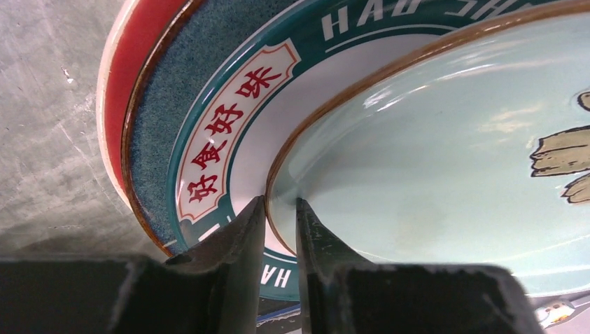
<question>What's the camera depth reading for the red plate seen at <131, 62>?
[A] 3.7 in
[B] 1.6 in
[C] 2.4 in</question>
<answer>A</answer>
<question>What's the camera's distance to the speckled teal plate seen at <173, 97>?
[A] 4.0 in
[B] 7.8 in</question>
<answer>A</answer>
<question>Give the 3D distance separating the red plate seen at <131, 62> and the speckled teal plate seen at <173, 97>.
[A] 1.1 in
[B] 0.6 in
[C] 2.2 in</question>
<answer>B</answer>
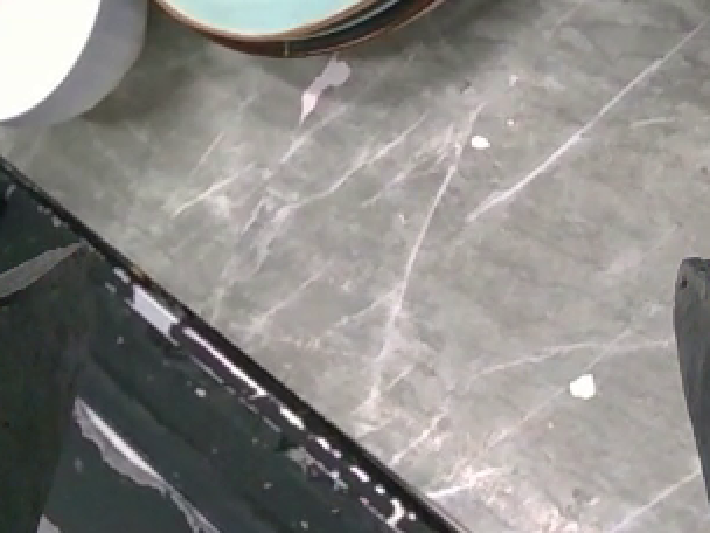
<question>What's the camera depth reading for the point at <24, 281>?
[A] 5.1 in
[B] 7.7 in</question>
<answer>A</answer>
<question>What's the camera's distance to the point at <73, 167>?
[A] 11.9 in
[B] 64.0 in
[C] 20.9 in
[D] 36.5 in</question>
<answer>C</answer>
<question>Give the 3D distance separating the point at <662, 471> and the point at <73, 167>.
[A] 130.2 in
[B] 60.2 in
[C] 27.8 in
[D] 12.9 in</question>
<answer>D</answer>
